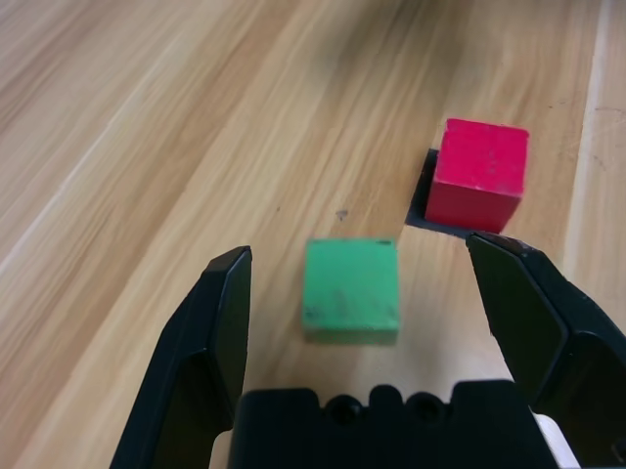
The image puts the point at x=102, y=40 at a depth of 12.3 inches.
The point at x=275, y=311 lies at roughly 8.0 inches from the camera.
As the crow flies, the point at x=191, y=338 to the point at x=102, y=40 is 13.1 inches.
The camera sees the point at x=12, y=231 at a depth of 9.6 inches.
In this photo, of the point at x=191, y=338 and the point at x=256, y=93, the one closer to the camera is the point at x=191, y=338.
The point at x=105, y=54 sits 12.0 inches from the camera.
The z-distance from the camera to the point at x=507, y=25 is 10.6 inches.
